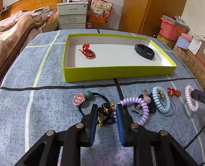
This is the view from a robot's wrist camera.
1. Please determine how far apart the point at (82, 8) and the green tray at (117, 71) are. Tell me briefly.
Straight line: 1219 mm.
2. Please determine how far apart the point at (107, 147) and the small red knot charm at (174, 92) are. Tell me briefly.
Straight line: 183 mm.
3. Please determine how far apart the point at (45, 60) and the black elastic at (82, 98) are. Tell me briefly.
Straight line: 144 mm.
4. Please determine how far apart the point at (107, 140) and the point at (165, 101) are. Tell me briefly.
Straight line: 139 mm.
